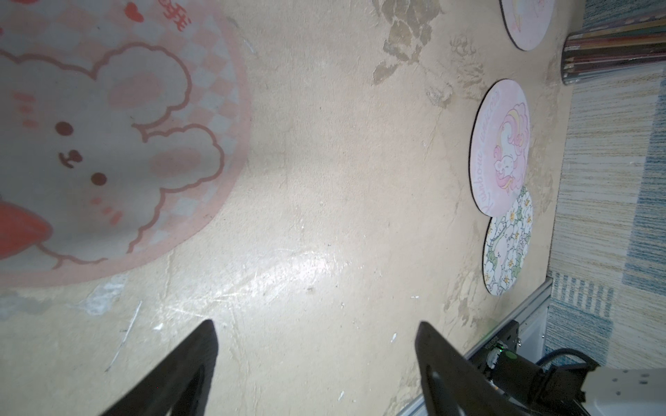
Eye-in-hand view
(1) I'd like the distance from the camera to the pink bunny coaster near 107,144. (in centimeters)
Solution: about 11.8 centimeters
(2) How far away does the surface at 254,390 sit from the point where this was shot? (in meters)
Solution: about 0.181 meters
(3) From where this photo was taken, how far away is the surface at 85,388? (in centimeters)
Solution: about 12.7 centimeters
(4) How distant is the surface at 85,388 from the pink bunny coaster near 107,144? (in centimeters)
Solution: about 12.5 centimeters
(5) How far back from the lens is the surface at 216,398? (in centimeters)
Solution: about 16.6 centimeters
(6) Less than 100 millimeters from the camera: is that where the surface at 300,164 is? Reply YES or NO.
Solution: NO
